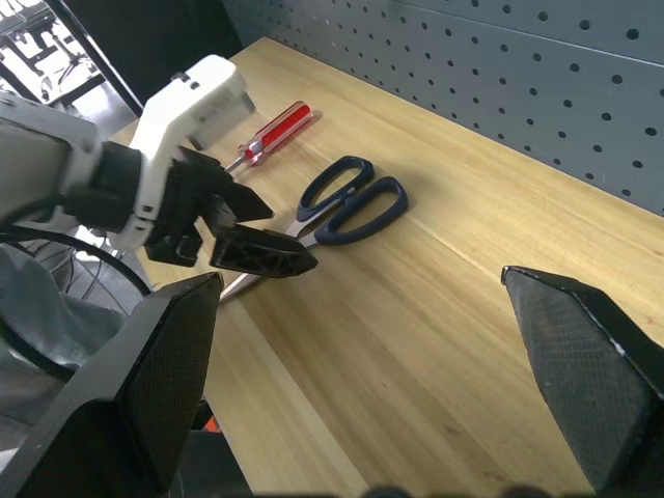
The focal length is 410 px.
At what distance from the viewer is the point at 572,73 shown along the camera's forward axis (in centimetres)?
23.3

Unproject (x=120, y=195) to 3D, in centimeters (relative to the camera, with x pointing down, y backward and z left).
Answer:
(-2.9, -22.7, 11.4)

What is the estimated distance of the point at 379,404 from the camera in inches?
9.39

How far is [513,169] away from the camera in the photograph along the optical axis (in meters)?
0.304

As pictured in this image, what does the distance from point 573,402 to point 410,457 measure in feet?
0.541

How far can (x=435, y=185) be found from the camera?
32.0 centimetres

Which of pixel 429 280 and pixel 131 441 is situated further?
pixel 429 280

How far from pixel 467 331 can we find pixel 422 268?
54 mm

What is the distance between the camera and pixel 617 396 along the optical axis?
64mm

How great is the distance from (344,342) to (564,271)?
142 mm

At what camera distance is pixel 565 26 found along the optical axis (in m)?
0.219

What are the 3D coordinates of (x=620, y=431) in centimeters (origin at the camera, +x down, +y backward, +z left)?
(2.9, -6.4, -4.6)

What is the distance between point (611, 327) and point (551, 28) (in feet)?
0.731

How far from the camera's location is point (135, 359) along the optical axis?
0.214 feet

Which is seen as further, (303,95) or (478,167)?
(303,95)

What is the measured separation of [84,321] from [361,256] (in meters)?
0.881

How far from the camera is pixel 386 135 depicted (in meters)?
0.372

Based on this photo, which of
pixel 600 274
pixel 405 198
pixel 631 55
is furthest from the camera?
pixel 405 198

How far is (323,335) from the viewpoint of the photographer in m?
0.276

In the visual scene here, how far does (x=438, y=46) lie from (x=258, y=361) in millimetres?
268

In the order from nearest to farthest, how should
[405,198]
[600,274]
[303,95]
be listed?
[600,274] → [405,198] → [303,95]

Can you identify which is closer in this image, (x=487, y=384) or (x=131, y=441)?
(x=131, y=441)

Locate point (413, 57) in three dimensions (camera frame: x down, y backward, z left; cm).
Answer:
(-16.1, -34.3, -7.4)
